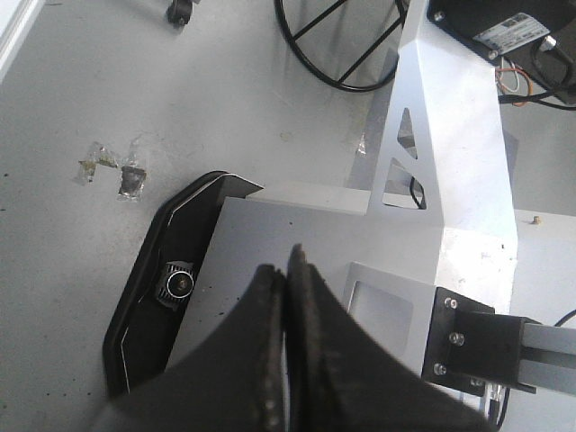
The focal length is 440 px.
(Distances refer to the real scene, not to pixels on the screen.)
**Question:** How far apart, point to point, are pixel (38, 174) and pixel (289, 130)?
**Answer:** 60.6 centimeters.

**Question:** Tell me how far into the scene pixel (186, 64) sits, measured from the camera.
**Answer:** 108.6 centimeters.

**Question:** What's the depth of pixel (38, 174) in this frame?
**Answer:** 90.8 centimeters.

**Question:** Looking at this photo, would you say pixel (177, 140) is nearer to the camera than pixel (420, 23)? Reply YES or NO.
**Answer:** NO.

